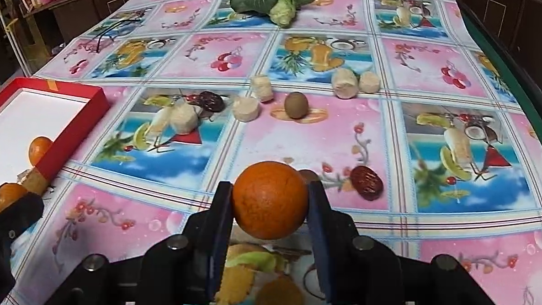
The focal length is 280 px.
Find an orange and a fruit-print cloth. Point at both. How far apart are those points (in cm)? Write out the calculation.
Orange: at (269, 192), depth ≈ 10.1 cm
Fruit-print cloth: at (457, 155), depth ≈ 20.4 cm
Gap in the image plane ≈ 16.5 cm
Depth gap = 20.4 − 10.1 = 10.3 cm
Total distance = √(gap in the image plane² + depth gap²) = √(16.5² + 10.3²) = 19.5 cm
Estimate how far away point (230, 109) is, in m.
0.277
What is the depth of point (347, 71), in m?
0.268
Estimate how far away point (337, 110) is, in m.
0.261
